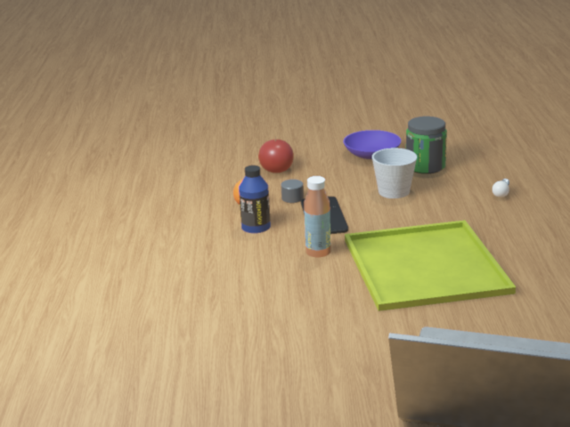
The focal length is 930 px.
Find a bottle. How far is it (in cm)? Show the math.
Location: (317, 219)
Endpoints: (315, 176), (318, 256)
Apparent size = √((318 - 315)² + (256 - 176)²) = 80 px
True size ≈ 15.0 cm
Distance from the camera = focal length × true size / apparent size = 930 × 15.0 / 80 = 174.4 cm
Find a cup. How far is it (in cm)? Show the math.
Location: (394, 172)
Endpoints: (375, 173), (412, 173)
Apparent size = 412 - 375 = 37 px
True size ≈ 7.5 cm
Distance from the camera = focal length × true size / apparent size = 930 × 7.5 / 37 = 188.5 cm
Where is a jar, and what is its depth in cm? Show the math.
Location: (427, 143)
Endpoints: (426, 116), (426, 173)
Apparent size = 173 - 116 = 57 px
True size ≈ 12.3 cm
Distance from the camera = focal length × true size / apparent size = 930 × 12.3 / 57 = 200.7 cm
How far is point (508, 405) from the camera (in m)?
1.18
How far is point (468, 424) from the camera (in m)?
1.25
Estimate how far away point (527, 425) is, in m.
1.21
